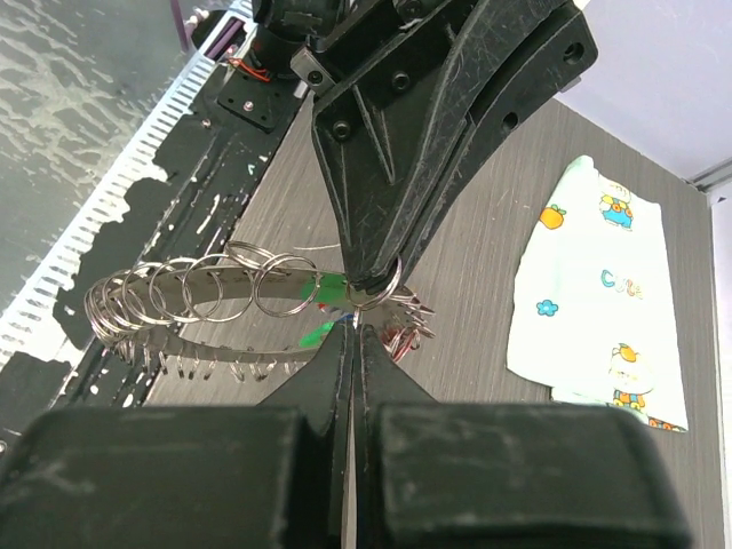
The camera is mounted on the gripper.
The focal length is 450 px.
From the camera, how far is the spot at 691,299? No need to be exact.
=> 69 centimeters.
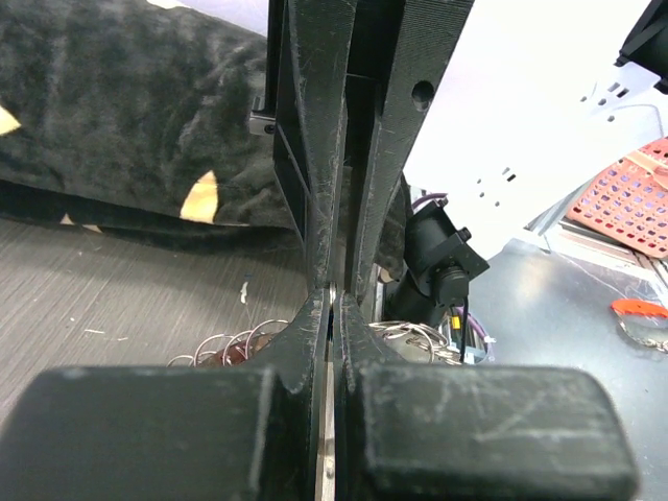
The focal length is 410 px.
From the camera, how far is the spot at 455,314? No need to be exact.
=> 53 centimeters.
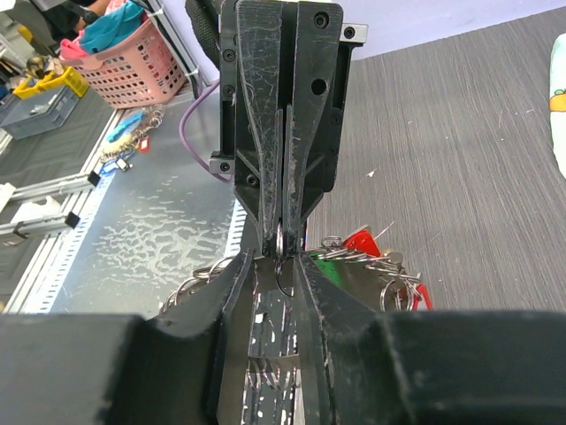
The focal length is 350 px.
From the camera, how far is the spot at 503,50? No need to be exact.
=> 59 centimeters.
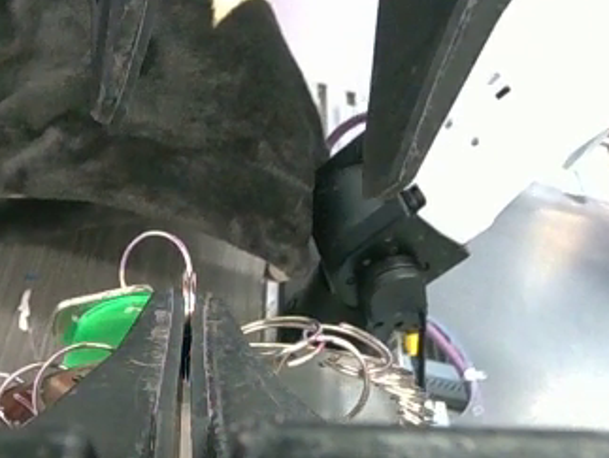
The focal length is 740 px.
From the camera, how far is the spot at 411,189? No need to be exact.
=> 39 centimeters.
